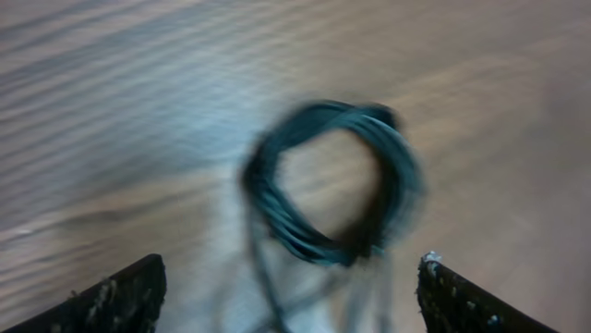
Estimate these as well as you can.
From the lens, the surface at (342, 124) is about 7.9 inches away.
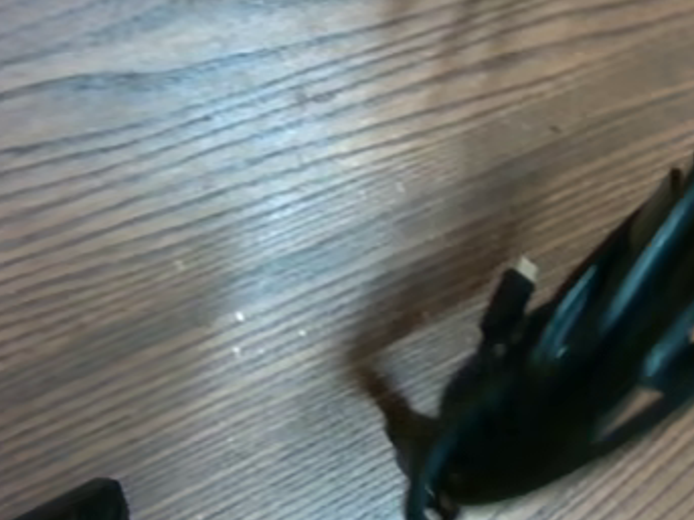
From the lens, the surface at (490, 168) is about 8.8 inches away.
